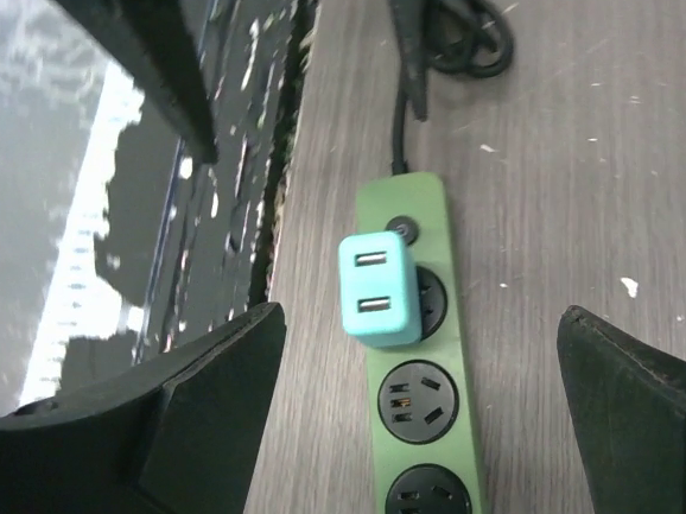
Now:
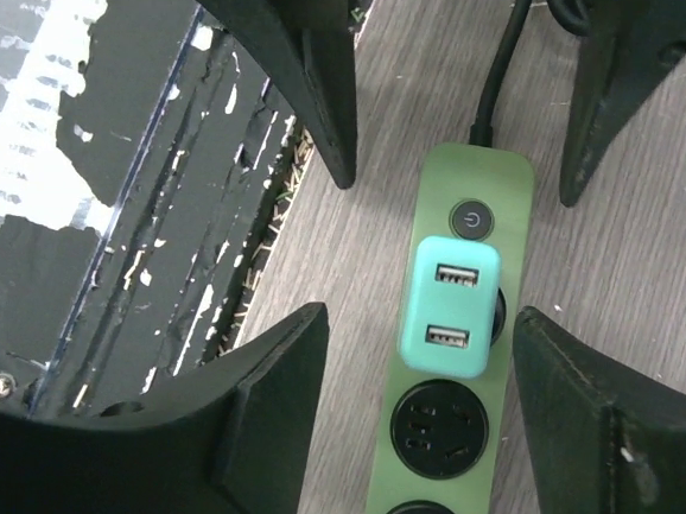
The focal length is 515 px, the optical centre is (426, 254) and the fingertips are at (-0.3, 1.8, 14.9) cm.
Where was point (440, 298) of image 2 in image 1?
[362, 277]
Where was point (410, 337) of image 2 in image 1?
[345, 313]
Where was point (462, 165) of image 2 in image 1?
[383, 194]
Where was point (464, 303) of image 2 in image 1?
[381, 276]
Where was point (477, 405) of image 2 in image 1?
[444, 373]
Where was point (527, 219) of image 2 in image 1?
[445, 217]
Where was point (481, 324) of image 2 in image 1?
[398, 289]
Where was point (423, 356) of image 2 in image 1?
[359, 325]
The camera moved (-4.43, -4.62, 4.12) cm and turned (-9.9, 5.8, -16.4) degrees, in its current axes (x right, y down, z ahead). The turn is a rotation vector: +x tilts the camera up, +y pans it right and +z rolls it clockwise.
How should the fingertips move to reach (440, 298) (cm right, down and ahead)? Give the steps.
In image 1: (362, 277)
Lens distortion: small
Without the rotation = (362, 277) rotated by (9.9, -5.8, 16.4) degrees = (317, 161)
Disparity in y = 161 - 298 = -137 px
Pixels from centre = 161 - 254 = -93 px
Depth = (focal length * move down - pixels from centre * move ahead) / disparity = (515 * (-4.62) - (-93) * 4.12) / (-137) = (-2379.3 - (-383.16)) / (-137) = -1996.14 / (-137) = 14.6 cm
Right of the camera = (x - centre x) * depth / focal length = (440 - 426) * 14.6 / 515 = 0.4 cm
Down from the camera = (y - centre y) * depth / focal length = (298 - 254) * 14.6 / 515 = 1.2 cm
Offset = (right, down, depth) - fingertips = (0.4, 1.2, 14.6) - (-0.3, 1.8, 14.9) = (0.7, -0.6, -0.3) cm
Is that point where the fingertips would close? yes
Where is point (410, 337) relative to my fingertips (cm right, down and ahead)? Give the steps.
In image 1: (345, 313)
Lens distortion: small
Without the rotation = (345, 313) rotated by (9.9, -5.8, 16.4) degrees = (290, 192)
Disparity in y = 192 - 337 = -145 px
Pixels from centre = 192 - 254 = -62 px
Depth = (focal length * move down - pixels from centre * move ahead) / disparity = (515 * (-4.62) - (-62) * 4.12) / (-145) = (-2379.3 - (-255.44)) / (-145) = -2123.86 / (-145) = 14.6 cm
Right of the camera = (x - centre x) * depth / focal length = (410 - 426) * 14.6 / 515 = -0.5 cm
Down from the camera = (y - centre y) * depth / focal length = (337 - 254) * 14.6 / 515 = 2.4 cm
Offset = (right, down, depth) - fingertips = (-0.5, 2.4, 14.6) - (-0.3, 1.8, 14.9) = (-0.2, 0.6, -0.3) cm
Is that point where the fingertips would close? yes
